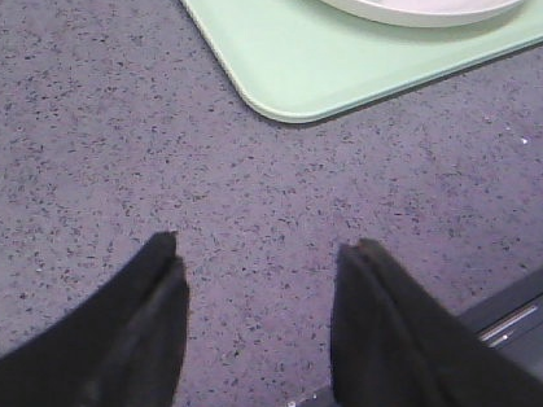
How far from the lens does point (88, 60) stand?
37.6 cm

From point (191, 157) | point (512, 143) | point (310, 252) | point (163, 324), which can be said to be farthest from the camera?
point (512, 143)

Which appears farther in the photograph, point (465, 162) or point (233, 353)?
point (465, 162)

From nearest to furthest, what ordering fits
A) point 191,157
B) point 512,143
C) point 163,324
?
point 163,324
point 191,157
point 512,143

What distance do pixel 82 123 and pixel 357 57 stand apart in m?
0.173

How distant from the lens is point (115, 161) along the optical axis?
34.0cm

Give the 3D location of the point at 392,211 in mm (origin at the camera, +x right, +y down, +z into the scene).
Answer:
(64, 4, 341)

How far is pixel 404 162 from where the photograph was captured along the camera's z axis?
35.9 cm

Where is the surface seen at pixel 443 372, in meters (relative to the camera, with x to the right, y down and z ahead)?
(0.020, 0.020, 0.078)

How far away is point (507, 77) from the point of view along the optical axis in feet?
1.329

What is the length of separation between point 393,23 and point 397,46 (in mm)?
15

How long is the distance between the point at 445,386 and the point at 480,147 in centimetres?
31.6

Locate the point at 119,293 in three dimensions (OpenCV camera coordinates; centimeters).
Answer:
(-2.0, 1.2, 8.8)

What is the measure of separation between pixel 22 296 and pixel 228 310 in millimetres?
93

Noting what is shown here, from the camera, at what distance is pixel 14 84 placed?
360 millimetres

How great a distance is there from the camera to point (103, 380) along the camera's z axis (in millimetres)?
75

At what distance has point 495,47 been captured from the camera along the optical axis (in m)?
0.418

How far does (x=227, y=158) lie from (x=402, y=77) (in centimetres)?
12.7

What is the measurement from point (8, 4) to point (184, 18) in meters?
0.109

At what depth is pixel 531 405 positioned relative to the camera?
2.67 inches

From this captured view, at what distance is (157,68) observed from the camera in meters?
0.378

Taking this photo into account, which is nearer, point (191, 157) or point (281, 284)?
point (281, 284)

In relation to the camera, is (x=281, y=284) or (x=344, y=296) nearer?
(x=344, y=296)
